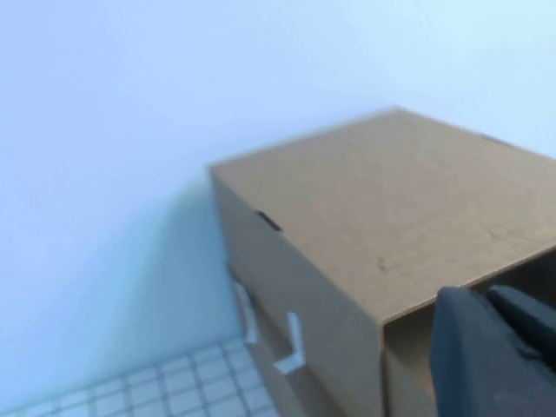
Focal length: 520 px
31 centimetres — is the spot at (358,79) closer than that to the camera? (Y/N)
N.
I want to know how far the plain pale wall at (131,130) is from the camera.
About 55.9 centimetres from the camera.
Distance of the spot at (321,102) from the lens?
Depth: 61.5 centimetres.
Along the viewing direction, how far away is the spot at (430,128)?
It's about 57.1 centimetres away.
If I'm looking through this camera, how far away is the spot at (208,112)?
Its depth is about 57.7 centimetres.
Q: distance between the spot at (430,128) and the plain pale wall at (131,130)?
About 32.0 centimetres.
